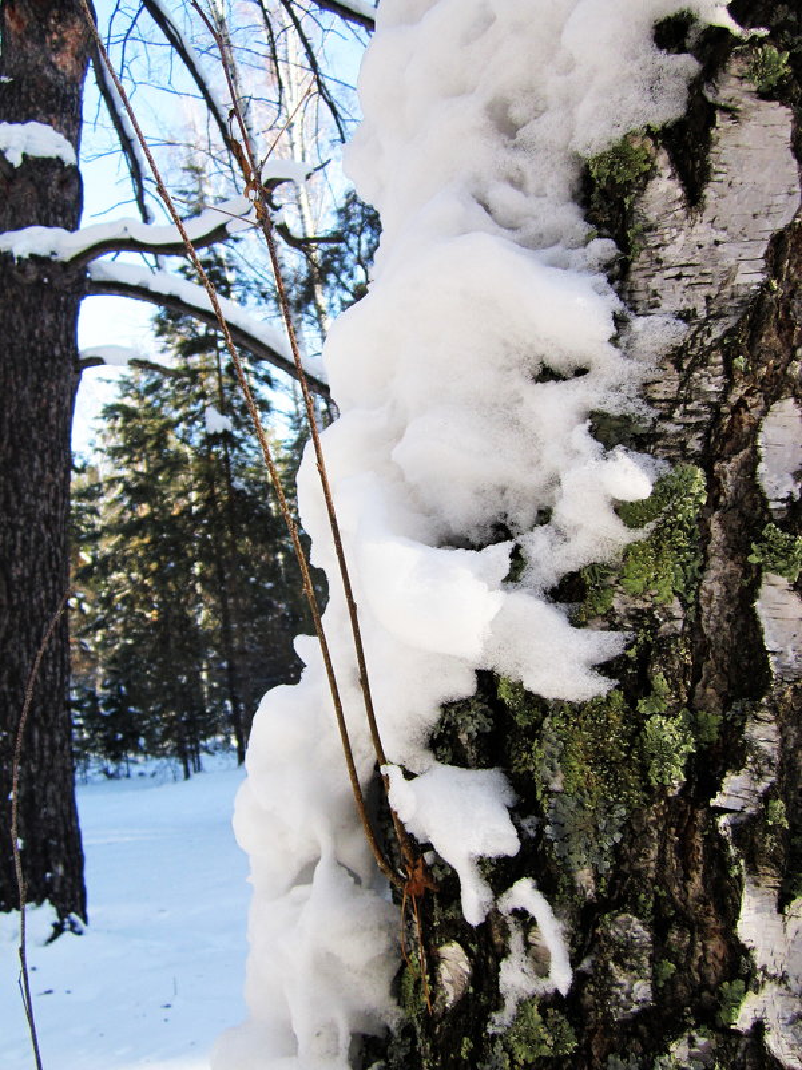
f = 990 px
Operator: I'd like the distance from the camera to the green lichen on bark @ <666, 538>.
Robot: ~50.3cm
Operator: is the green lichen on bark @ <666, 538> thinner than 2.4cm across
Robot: No
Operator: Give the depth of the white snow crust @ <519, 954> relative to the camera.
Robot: ~50.5cm
